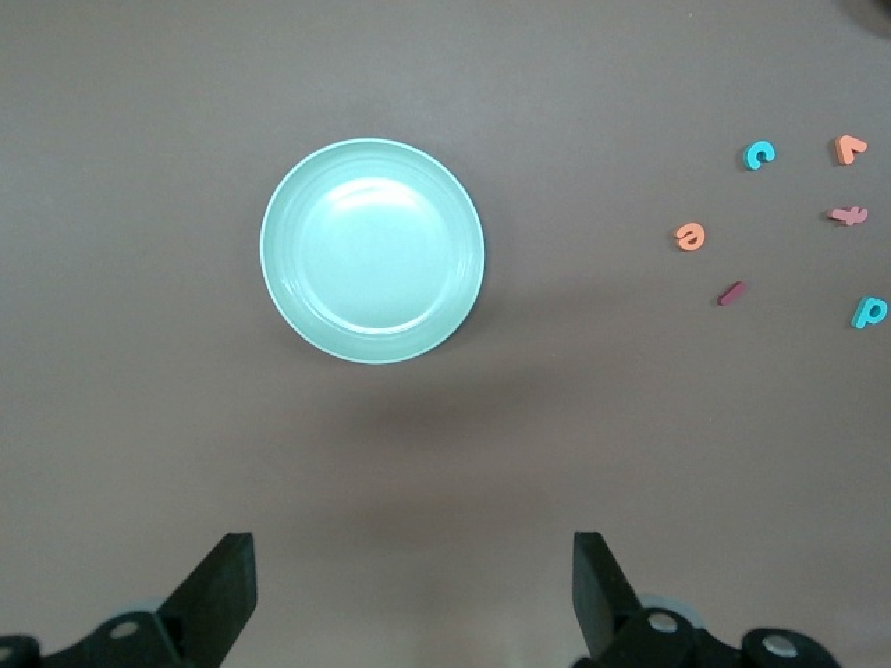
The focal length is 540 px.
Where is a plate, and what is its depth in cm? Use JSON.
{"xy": [372, 247], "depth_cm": 49.2}
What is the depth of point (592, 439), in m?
0.55
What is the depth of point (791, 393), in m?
0.54
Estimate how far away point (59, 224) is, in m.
0.48
